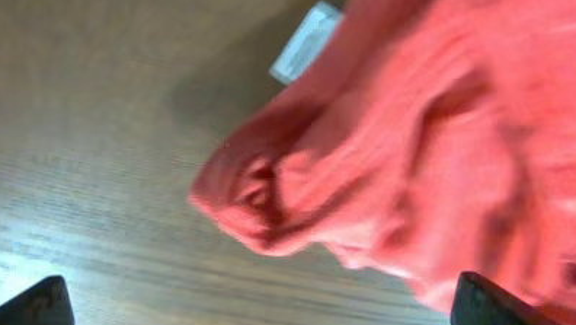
The white tag - up or down from the gripper axis in the wrist image?
Answer: up
Measured only along the gripper's pointing direction, how far away from the fingertips is the white tag? Roughly is fine.
Answer: 12 cm
does the gripper need to shift right to line up with the white tag
Answer: yes
